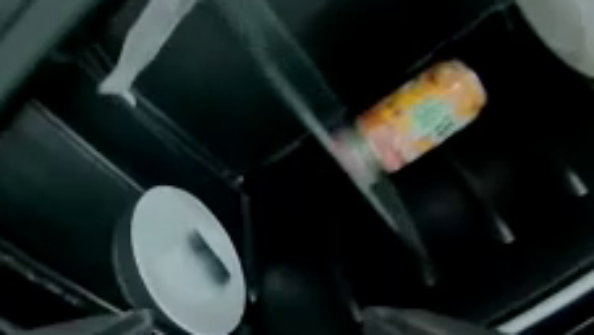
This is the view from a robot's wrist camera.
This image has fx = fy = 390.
how big is the orange can lengthwise
No need to be exact. 11 centimeters
Where along the depth axis is the orange can, counting from the camera? No need to be exact. 32 centimeters
